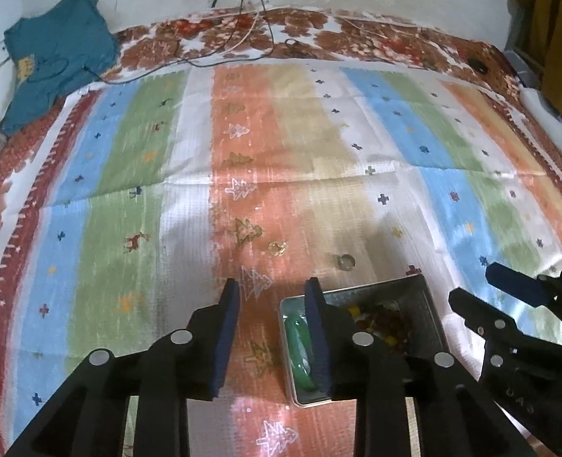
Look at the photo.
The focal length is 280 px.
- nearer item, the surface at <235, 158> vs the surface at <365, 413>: surface at <365, 413>
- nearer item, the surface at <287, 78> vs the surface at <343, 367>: surface at <343, 367>
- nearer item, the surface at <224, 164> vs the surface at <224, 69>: surface at <224, 164>
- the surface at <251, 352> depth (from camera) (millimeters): 244
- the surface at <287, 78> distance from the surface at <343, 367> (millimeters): 608
